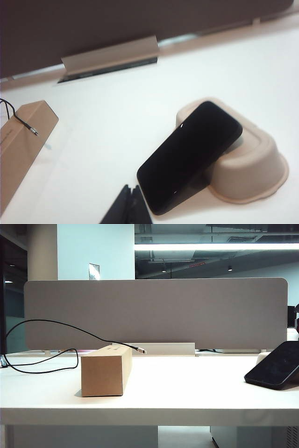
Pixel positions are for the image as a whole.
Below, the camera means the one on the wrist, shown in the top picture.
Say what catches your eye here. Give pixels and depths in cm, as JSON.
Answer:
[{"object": "phone", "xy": [189, 157], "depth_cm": 28.1}]

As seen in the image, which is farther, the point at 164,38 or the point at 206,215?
the point at 164,38

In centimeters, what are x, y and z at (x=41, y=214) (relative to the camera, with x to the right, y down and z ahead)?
(-17.4, 16.3, 33.4)

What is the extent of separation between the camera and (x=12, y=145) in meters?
0.41

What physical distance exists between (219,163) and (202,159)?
0.02 metres

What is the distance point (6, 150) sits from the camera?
1.309ft

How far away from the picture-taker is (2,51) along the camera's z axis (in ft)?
2.75

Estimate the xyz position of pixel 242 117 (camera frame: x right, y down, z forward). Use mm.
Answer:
(133, 9, 311)

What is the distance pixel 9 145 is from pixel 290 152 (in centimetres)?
47.9

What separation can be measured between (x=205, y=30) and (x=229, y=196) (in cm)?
59.5

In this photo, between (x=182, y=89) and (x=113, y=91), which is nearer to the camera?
(x=182, y=89)

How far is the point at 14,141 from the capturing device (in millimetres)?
418

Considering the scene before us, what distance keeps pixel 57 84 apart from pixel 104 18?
0.926ft

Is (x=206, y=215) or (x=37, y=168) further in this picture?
(x=37, y=168)

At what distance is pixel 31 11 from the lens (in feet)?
2.36

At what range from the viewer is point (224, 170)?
0.26 meters

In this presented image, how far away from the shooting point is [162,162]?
0.31 metres

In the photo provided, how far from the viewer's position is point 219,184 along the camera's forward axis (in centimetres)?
27.1
